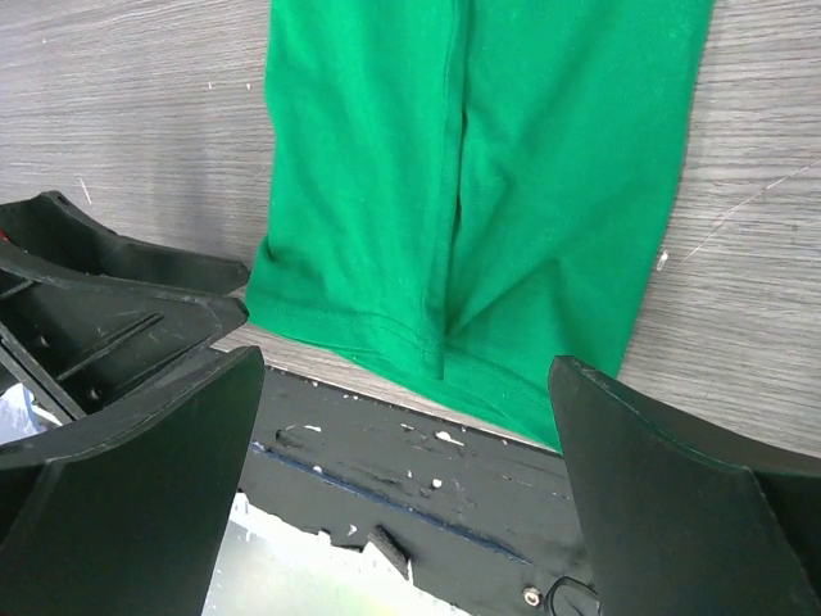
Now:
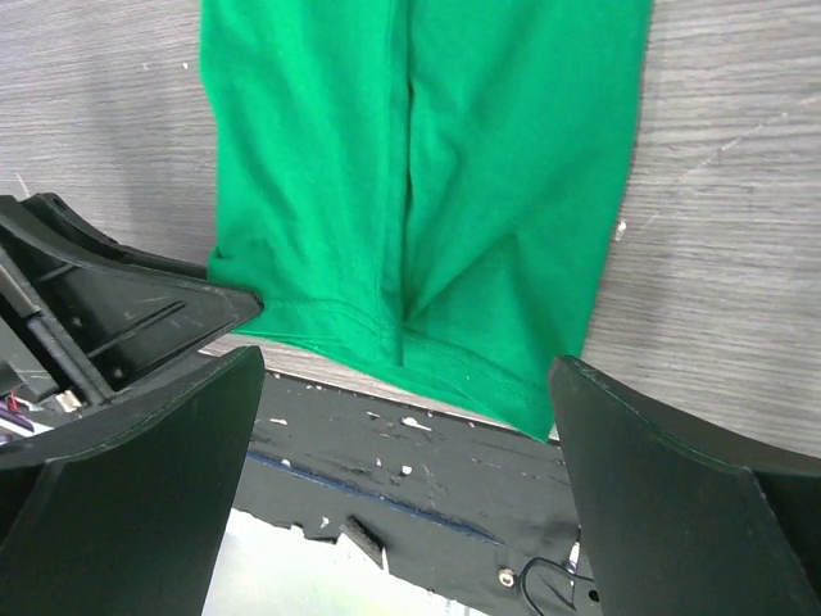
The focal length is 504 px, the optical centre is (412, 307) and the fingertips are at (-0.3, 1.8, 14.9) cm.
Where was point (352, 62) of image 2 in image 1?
[409, 90]
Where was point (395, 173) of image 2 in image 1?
[446, 196]
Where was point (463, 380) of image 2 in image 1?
[499, 397]
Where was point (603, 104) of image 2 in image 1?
[651, 140]
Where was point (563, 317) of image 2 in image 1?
[601, 341]
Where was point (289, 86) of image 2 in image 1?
[346, 109]
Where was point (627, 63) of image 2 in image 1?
[676, 103]
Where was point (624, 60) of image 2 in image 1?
[673, 100]
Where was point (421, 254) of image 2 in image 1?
[465, 274]
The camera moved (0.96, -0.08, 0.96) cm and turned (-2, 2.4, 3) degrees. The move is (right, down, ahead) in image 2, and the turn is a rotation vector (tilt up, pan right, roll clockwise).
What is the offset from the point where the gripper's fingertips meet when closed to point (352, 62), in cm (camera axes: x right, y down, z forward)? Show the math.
Same point in image 1: (409, 90)
Lens distortion: small
With the camera's turn undone = (409, 90) rotated by (2, -2.4, -3) degrees = (376, 69)
Shift in x = 376 − 352 = 24 px
Pixels from centre = 376 − 412 = -36 px
Depth = (focal length × move right − pixels from centre × move ahead) / shift = (504 × 0.96 − (-36) × 0.96) / 24 = (483.84 − (-34.56)) / 24 = 518.4 / 24 = 21.6 cm
Right of the camera = (x − centre x) × depth / focal length = (352 − 412) × 21.6 / 504 = -2.6 cm
Down from the camera = (y − centre y) × depth / focal length = (62 − 307) × 21.6 / 504 = -10.5 cm
Offset = (right, down, depth) − fingertips = (-2.6, -10.5, 21.6) − (-0.3, 1.8, 14.9) = (-2.3, -12.3, 6.7) cm
Would the fingertips close on that exact spot? no
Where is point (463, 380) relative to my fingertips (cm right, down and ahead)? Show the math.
Same point in image 1: (499, 397)
Lens distortion: small
With the camera's turn undone = (499, 397) rotated by (2, -2.4, -3) degrees = (481, 374)
Shift in x = 481 − 463 = 18 px
Pixels from centre = 481 − 412 = 69 px
Depth = (focal length × move right − pixels from centre × move ahead) / shift = (504 × 0.96 − 69 × 0.96) / 18 = (483.84 − 66.24) / 18 = 417.6 / 18 = 23.2 cm
Right of the camera = (x − centre x) × depth / focal length = (463 − 412) × 23.2 / 504 = 2.3 cm
Down from the camera = (y − centre y) × depth / focal length = (380 − 307) × 23.2 / 504 = 3.4 cm
Offset = (right, down, depth) − fingertips = (2.3, 3.4, 23.2) − (-0.3, 1.8, 14.9) = (2.6, 1.6, 8.3) cm
Would the fingertips close on that exact spot? no
